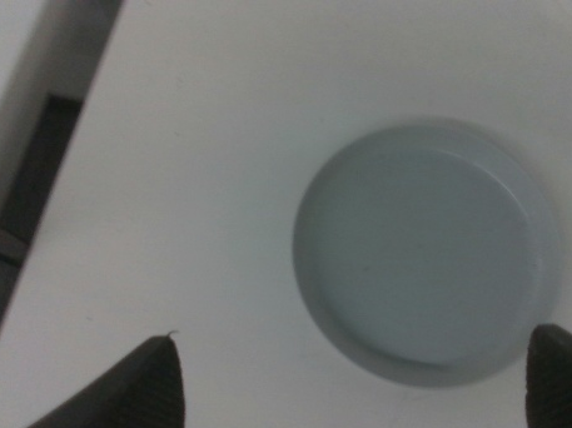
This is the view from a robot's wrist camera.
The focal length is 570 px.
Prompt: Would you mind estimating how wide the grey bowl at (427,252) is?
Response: 7.3 inches.

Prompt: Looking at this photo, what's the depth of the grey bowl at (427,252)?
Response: 15.5 inches.

